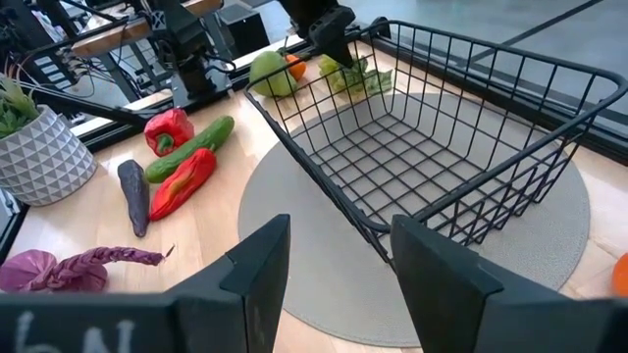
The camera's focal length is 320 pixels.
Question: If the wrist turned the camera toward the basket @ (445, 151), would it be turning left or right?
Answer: Right.

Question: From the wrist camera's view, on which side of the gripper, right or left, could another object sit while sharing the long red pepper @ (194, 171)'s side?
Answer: Left.

